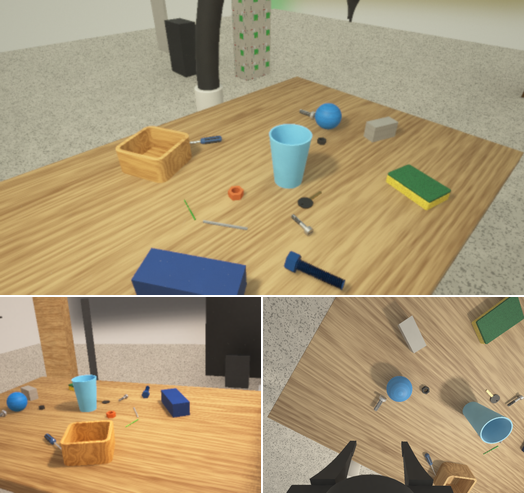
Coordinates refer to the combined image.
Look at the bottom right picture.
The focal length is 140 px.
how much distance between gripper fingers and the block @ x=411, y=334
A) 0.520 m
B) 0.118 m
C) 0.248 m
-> C
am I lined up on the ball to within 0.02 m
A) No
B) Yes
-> A
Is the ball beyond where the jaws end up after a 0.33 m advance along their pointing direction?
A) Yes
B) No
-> B
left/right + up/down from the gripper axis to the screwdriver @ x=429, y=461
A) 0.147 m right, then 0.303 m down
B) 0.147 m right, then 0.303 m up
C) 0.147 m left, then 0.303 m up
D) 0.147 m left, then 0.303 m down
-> A
